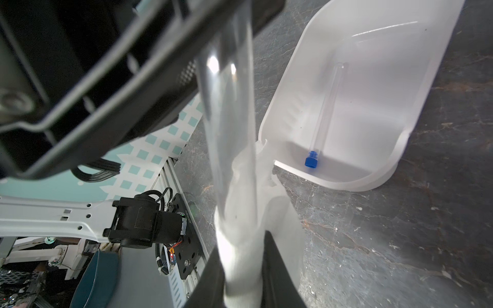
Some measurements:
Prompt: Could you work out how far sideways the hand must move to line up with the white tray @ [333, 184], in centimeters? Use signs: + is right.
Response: +8.5

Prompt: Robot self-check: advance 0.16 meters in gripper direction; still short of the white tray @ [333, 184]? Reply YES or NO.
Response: NO

